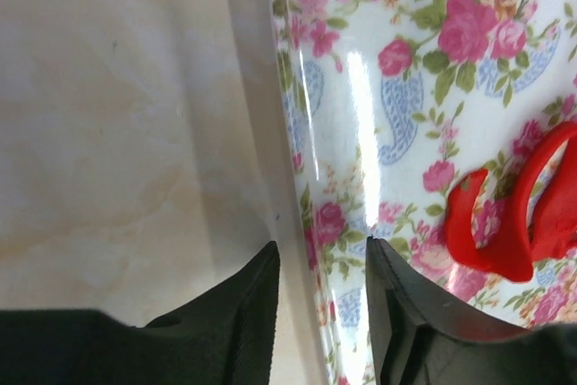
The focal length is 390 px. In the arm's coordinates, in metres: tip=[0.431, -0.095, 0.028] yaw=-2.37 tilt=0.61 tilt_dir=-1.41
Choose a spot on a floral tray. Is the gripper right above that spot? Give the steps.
Floral tray: at (436, 72)
Where the gripper would land: (319, 239)
Error right in the image: about 0.046 m
Error up in the image: about 0.063 m
Image right, in the arm's axes = (cos(yaw), sin(yaw)) = (cos(-2.37), sin(-2.37)) = (-0.717, -0.697)
Image up, in the arm's axes = (-sin(yaw), cos(yaw)) = (0.697, -0.717)
Move = error right * image right + error up * image up = 0.046 * (-0.717, -0.697) + 0.063 * (0.697, -0.717) = (0.011, -0.077) m
Target = tip + move = (0.431, -0.095) + (0.011, -0.077) = (0.442, -0.172) m
Length of the move = sqrt(0.011^2 + (-0.077)^2) = 0.078 m
Lined up (within 0.02 m)? 0.078 >= 0.02, so no
